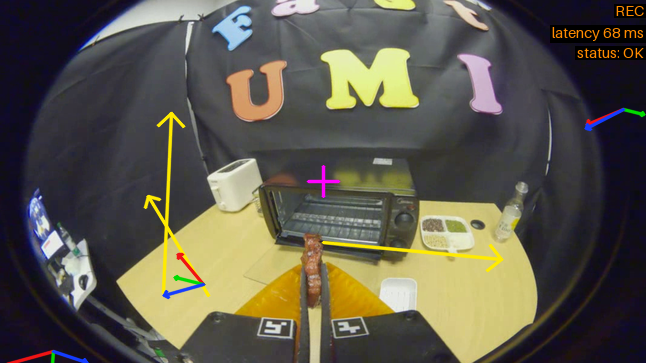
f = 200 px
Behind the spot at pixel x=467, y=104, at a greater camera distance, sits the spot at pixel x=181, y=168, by 31.3 centimeters.
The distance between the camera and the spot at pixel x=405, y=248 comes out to 36.3 centimeters.
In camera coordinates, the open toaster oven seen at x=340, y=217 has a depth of 53.0 centimeters.
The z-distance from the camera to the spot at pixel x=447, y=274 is 32.1 centimeters.
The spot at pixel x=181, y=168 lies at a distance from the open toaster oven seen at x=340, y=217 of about 88.3 centimeters.
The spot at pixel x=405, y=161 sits 49.4 centimeters from the camera.
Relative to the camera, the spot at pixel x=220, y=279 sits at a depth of 36.3 centimeters.
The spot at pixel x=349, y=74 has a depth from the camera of 64.1 centimeters.
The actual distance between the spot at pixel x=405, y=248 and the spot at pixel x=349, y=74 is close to 70.1 centimeters.
